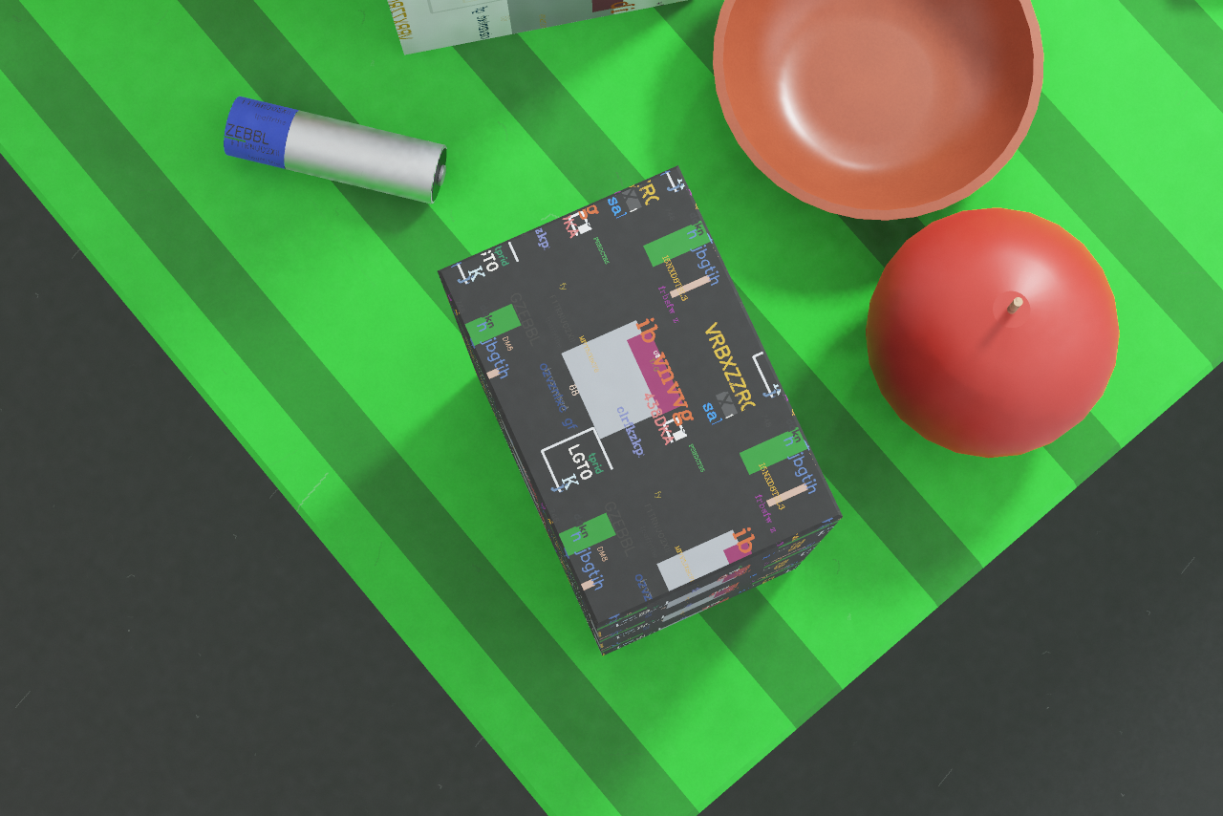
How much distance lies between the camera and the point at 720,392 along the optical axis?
517 millimetres

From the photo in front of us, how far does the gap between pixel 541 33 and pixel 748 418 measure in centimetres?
21.0

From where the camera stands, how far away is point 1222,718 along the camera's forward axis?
49.51 inches

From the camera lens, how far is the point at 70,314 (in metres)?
1.298

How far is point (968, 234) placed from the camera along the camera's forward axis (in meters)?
0.611

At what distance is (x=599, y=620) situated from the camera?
509mm

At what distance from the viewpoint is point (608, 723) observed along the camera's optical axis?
2.124ft

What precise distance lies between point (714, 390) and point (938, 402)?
11.4 cm

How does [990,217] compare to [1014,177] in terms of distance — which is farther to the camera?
[1014,177]

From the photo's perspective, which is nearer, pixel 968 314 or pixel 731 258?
pixel 968 314

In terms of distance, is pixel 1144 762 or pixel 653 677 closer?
pixel 653 677

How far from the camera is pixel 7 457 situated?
128.5 cm

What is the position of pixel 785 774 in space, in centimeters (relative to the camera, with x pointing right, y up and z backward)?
(9.9, -20.9, -125.4)

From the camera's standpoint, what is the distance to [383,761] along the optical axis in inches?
49.45

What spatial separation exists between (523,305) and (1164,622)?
83.2 cm

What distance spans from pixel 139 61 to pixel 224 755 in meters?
0.657

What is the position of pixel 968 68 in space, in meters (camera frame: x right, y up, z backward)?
(0.109, 0.104, -0.672)

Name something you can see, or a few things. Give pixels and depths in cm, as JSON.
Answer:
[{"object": "box", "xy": [640, 409], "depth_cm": 51.6}]
